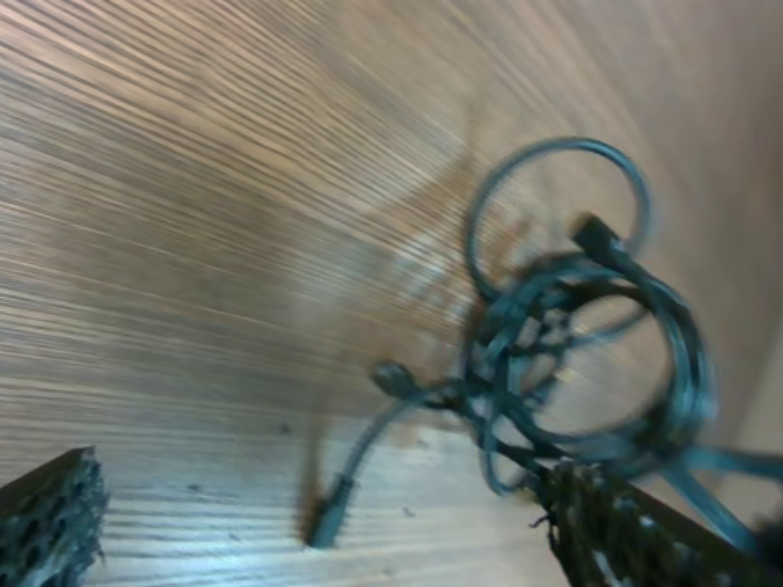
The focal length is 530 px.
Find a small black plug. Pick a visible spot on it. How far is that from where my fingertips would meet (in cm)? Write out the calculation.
Where the fingertips would meet: pixel (333, 482), depth ≈ 9.5 cm
Small black plug: pixel (331, 512), depth ≈ 25.2 cm
Ahead = object depth − fingertip depth = 25.2 − 9.5 = 15.7 cm
Right of the fingertips ≈ -0.2 cm
Down from the fingertips ≈ 7.0 cm
Distance = √(ahead² + right² + down²) = √(15.7² + (-0.2)² + 7.0²) = 17.2 cm
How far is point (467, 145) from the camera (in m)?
0.26
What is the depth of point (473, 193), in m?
0.27
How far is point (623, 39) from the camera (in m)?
0.32
